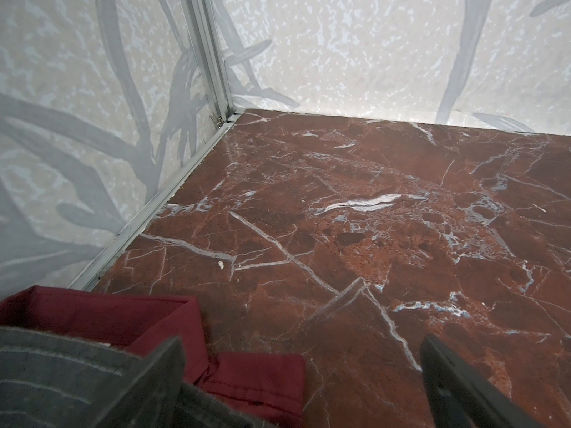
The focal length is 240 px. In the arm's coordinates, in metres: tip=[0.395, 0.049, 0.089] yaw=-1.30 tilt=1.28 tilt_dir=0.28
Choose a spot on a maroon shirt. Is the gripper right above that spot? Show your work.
Maroon shirt: pixel (127, 318)
Going straight down, the gripper lands at: (303, 385)
Offset right in the picture ≈ -0.116 m
Offset up in the picture ≈ 0.038 m
Picture right, in the arm's axes = (cos(yaw), sin(yaw)) = (cos(-1.30), sin(-1.30)) = (0.267, -0.964)
Picture up, in the arm's axes = (-sin(yaw), cos(yaw)) = (0.964, 0.267)
Move = offset right * picture right + offset up * picture up = -0.116 * (0.267, -0.964) + 0.038 * (0.964, 0.267) = (0.006, 0.122) m
Goal = tip + move = (0.395, 0.049) + (0.006, 0.122) = (0.401, 0.171) m
Distance to move = sqrt(0.006^2 + 0.122^2) = 0.122 m
Lined up (within 0.02 m)? 0.122 >= 0.02, so no
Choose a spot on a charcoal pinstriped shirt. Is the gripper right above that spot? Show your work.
Charcoal pinstriped shirt: pixel (35, 378)
Going straight down, the gripper lands at: (303, 385)
Offset right in the picture ≈ -0.109 m
Offset up in the picture ≈ -0.005 m (as if seen from straight overhead; perspective puts the point's pixel above the landing spot)
Picture right, in the arm's axes = (cos(yaw), sin(yaw)) = (cos(-1.30), sin(-1.30)) = (0.267, -0.964)
Picture up, in the arm's axes = (-sin(yaw), cos(yaw)) = (0.964, 0.267)
Move = offset right * picture right + offset up * picture up = -0.109 * (0.267, -0.964) + (-0.005) * (0.964, 0.267) = (-0.034, 0.104) m
Goal = tip + move = (0.395, 0.049) + (-0.034, 0.104) = (0.361, 0.153) m
Distance to move = sqrt((-0.034)^2 + 0.104^2) = 0.109 m
Lined up (within 0.02 m)? 0.109 >= 0.02, so no
